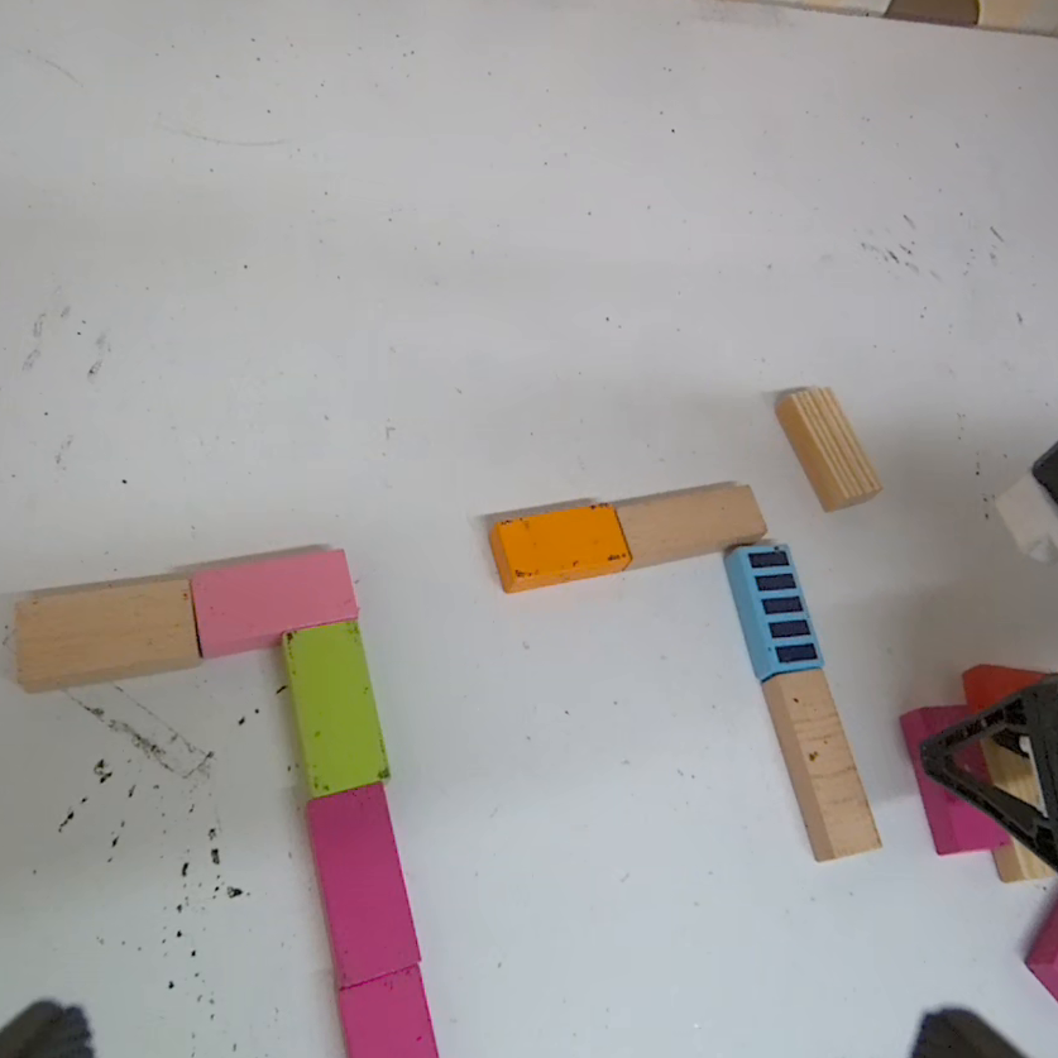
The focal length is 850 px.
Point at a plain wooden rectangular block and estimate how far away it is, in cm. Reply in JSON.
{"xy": [84, 632], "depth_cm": 30.4}
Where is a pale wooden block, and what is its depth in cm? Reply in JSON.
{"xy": [817, 427], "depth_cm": 43.5}
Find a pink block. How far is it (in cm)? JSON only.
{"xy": [387, 1023], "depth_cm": 28.3}
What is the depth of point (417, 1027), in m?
0.285
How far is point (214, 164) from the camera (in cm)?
42.0
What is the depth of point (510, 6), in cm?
52.9
